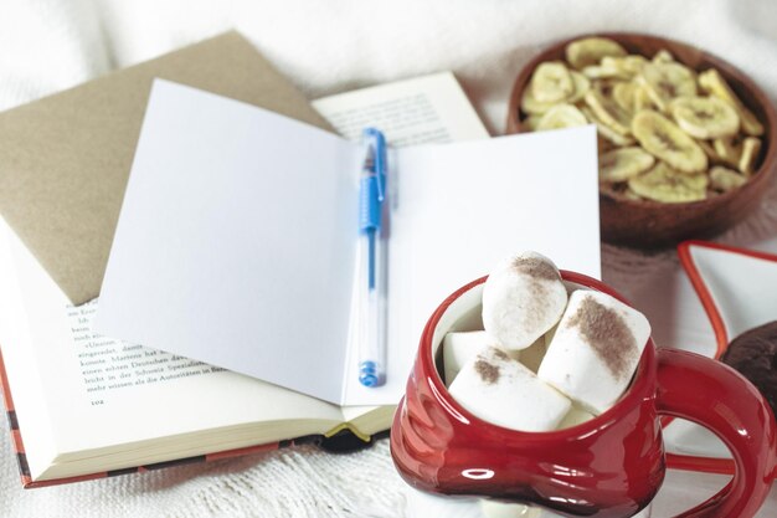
- shallower of the blue ballpoint pen at (371, 262) and the marshmallow at (595, 349): marshmallow
- point (276, 324) depth from viewpoint (centimeters): 71.2
- the blue ballpoint pen at (371, 262) / the blank white card at (297, 232) distance (centimeters): 4.5
- distance camera to the blank white card at (297, 232) (centimeters): 75.1
- point (485, 82) camera depth (centimeters): 88.6
- distance from camera to point (562, 375) (centimeters): 53.9
- point (562, 375) → the marshmallow at (595, 349) length (centimeters): 1.6
- point (433, 118) / point (485, 82) distance (centimeters): 6.2
